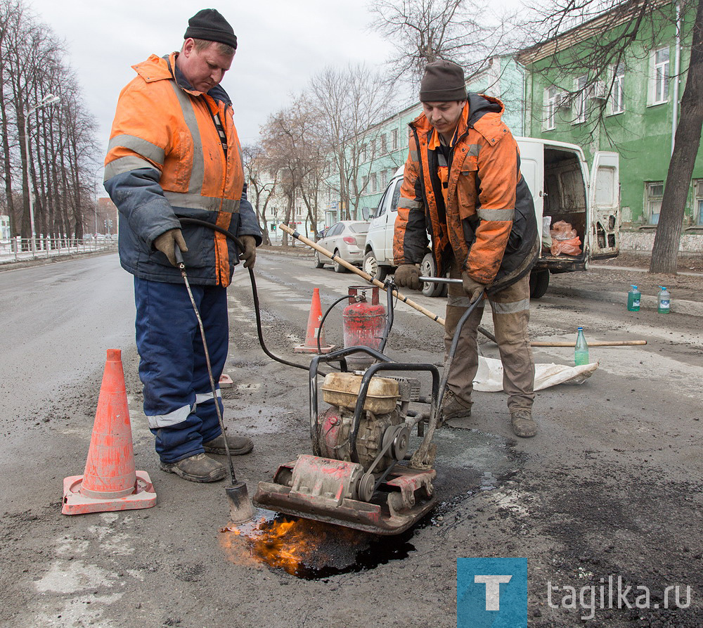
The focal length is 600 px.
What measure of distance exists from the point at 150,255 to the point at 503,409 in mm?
2771

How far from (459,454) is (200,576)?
1.76 meters

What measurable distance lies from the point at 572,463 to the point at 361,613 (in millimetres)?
1812

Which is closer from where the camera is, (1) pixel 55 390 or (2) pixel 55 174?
(1) pixel 55 390

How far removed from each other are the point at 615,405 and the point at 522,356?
1061 mm

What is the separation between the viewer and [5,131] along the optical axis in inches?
1388

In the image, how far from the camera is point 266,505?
256cm

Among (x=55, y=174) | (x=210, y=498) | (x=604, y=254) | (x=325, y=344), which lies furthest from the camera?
(x=55, y=174)

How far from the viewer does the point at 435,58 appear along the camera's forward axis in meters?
23.8

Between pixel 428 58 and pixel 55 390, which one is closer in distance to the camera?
pixel 55 390

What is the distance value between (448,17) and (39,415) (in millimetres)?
23942

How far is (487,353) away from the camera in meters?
6.22

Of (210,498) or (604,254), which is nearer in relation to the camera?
(210,498)

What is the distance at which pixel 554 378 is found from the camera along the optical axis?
490cm

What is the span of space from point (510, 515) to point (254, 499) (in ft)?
3.82

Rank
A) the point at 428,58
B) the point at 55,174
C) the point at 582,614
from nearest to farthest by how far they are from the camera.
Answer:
the point at 582,614, the point at 428,58, the point at 55,174

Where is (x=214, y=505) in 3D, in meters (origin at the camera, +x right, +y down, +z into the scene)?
(-0.66, 0.92, 2.87)

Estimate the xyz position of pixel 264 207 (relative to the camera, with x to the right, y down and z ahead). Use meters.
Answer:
(-8.11, -9.92, 55.59)

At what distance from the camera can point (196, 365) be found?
11.3ft

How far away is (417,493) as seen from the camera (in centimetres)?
277

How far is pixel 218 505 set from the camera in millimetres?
2869

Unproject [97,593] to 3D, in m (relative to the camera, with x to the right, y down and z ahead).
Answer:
(-0.91, 1.01, 2.14)

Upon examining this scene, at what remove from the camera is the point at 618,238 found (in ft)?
36.2
